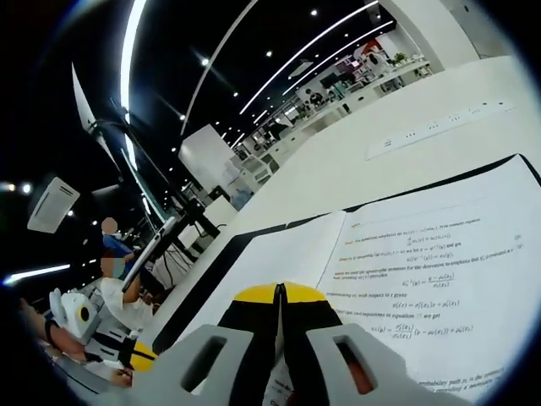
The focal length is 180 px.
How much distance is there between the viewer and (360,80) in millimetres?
2841

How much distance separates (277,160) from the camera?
2.812m

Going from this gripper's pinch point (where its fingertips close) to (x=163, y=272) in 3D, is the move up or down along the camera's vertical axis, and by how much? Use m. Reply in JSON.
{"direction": "down", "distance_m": 0.612}

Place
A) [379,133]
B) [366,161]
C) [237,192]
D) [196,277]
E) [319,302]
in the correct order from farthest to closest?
1. [237,192]
2. [196,277]
3. [379,133]
4. [366,161]
5. [319,302]

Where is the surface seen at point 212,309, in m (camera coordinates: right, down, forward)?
(-0.087, 0.137, 0.200)

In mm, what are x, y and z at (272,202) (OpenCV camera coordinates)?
(-11, -10, 413)

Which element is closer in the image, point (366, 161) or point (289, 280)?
point (289, 280)

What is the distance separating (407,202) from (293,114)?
5665 mm

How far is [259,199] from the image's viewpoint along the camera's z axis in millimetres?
542

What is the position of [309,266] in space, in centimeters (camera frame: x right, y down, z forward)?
(2.8, 5.2, 14.8)

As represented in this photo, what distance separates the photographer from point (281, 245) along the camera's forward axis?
0.219m

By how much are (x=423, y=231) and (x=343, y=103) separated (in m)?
2.266

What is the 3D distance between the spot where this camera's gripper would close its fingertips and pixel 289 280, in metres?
0.028

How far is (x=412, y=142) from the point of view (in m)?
0.185

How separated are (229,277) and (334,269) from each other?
17.5cm

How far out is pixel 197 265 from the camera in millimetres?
434

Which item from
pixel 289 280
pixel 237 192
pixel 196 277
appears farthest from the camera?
pixel 237 192

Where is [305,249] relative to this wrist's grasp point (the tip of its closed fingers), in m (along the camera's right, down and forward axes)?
(0.024, -0.019, 0.049)

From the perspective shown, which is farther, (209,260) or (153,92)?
(153,92)

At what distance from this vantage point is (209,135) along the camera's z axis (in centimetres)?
438.2

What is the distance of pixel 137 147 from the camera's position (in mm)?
442

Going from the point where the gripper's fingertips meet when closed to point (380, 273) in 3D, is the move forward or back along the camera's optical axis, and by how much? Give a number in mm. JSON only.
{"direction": "back", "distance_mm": 32}

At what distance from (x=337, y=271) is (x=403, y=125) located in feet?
0.971

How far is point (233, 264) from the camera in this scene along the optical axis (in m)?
0.278

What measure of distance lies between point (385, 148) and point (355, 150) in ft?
0.271

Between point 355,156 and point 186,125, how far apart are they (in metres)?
4.763

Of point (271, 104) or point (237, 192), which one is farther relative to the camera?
point (271, 104)
